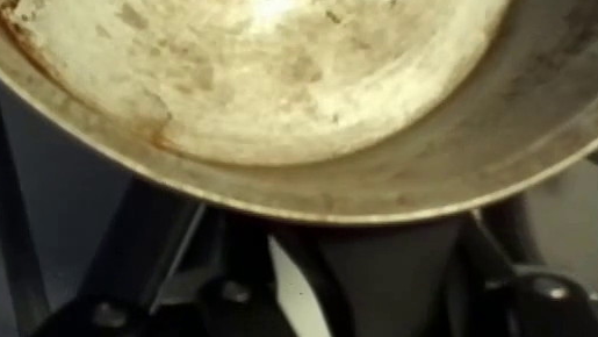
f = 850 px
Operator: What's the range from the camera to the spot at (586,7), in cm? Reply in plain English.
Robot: Depth: 17.8 centimetres.
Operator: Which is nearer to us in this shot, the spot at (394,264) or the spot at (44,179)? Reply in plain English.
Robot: The spot at (394,264) is nearer.
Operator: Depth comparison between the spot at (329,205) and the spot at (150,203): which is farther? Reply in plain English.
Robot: It would be the spot at (150,203).
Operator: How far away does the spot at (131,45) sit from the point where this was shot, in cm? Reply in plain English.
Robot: 17.2 centimetres.
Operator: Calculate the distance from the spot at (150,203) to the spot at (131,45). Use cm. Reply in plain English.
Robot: It's about 5.2 centimetres.
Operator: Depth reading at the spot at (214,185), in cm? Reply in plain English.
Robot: 13.0 centimetres or so.
